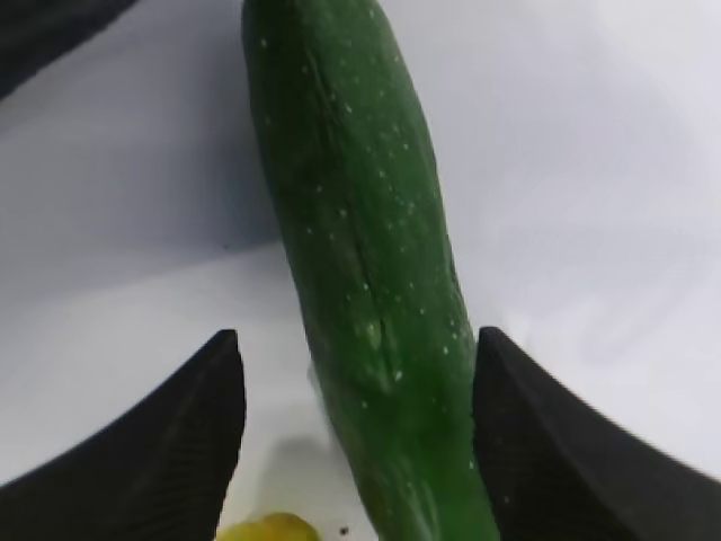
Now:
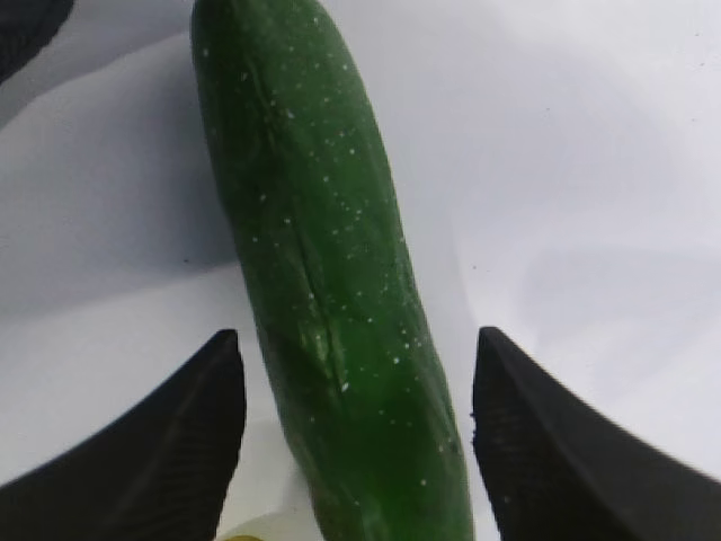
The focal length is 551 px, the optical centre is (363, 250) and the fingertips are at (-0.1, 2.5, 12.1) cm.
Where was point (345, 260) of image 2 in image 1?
[398, 253]
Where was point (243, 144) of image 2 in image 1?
[300, 136]
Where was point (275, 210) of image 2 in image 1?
[331, 202]
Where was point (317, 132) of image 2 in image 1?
[373, 126]
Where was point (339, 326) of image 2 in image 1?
[393, 317]
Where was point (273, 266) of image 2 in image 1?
[326, 257]
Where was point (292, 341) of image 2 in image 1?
[344, 329]
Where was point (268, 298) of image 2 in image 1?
[320, 287]
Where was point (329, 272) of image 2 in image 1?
[383, 264]
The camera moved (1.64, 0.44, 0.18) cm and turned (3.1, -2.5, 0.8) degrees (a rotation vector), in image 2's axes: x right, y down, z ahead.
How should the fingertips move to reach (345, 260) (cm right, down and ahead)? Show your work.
In image 1: (398, 253)
Lens distortion: small
Without the rotation = (398, 253) rotated by (-3.1, 2.5, -0.8) degrees = (423, 282)
Disparity in x = 423 − 345 = 78 px
Pixels from centre = 423 − 363 = 60 px
Depth = (focal length × move right − pixels from centre × move ahead) / disparity = (551 × 1.64 − 60 × 0.18) / 78 = (903.64 − 10.8) / 78 = 892.84 / 78 = 11.4 cm
Right of the camera = (x − centre x) × depth / focal length = (345 − 363) × 11.4 / 551 = -0.4 cm
Down from the camera = (y − centre y) × depth / focal length = (260 − 250) × 11.4 / 551 = 0.2 cm
From the fingertips = (right, down, depth) − fingertips = (-0.4, 0.2, 11.4) − (-0.1, 2.5, 12.1) = (-0.3, -2.3, -0.7) cm
Between the fingers? no
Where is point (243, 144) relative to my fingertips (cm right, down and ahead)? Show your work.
In image 1: (300, 136)
Lens distortion: small
Without the rotation = (300, 136) rotated by (-3.1, 2.5, -0.8) degrees = (323, 168)
Disparity in x = 323 − 243 = 80 px
Pixels from centre = 323 − 363 = -40 px
Depth = (focal length × move right − pixels from centre × move ahead) / disparity = (551 × 1.64 − (-40) × 0.18) / 80 = (903.64 − (-7.2)) / 80 = 910.84 / 80 = 11.4 cm
Right of the camera = (x − centre x) × depth / focal length = (243 − 363) × 11.4 / 551 = -2.5 cm
Down from the camera = (y − centre y) × depth / focal length = (144 − 250) × 11.4 / 551 = -2.2 cm
From the fingertips = (right, down, depth) − fingertips = (-2.5, -2.2, 11.4) − (-0.1, 2.5, 12.1) = (-2.4, -4.7, -0.7) cm
Between the fingers? no
